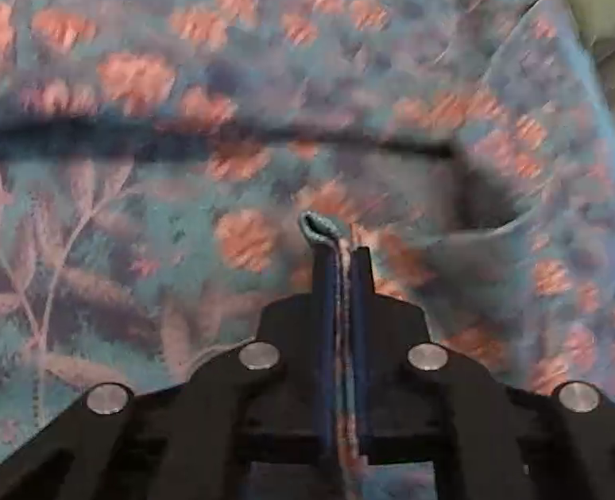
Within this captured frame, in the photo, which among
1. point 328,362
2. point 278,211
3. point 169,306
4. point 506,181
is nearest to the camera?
point 328,362

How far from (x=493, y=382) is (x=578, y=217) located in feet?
0.630

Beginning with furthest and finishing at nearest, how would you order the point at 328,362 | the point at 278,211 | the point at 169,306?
the point at 278,211 > the point at 169,306 > the point at 328,362

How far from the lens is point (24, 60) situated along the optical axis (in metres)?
0.102

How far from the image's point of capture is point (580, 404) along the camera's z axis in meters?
0.071

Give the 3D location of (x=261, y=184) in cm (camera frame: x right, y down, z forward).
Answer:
(-1.3, -1.9, 14.0)

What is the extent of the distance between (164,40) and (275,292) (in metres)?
0.079

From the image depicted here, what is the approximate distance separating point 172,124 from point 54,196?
0.038 metres

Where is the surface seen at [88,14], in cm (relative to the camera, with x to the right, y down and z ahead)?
(-6.4, -6.3, 11.7)

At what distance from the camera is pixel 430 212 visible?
0.579ft

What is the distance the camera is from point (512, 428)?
6.7 cm

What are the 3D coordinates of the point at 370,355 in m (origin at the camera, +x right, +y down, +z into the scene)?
(0.011, 0.020, 0.090)

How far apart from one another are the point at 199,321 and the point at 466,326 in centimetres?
8.8

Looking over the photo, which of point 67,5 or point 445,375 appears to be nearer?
point 445,375

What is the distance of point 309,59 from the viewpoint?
16.5 cm

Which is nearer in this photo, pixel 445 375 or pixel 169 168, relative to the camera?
pixel 445 375

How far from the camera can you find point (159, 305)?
11.3cm

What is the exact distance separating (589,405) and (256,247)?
0.298 feet

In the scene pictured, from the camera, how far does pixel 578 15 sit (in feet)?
2.787

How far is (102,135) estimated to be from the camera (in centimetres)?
11.7

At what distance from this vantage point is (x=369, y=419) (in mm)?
77

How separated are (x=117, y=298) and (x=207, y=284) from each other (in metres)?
0.023

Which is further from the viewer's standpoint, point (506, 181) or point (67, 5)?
point (506, 181)
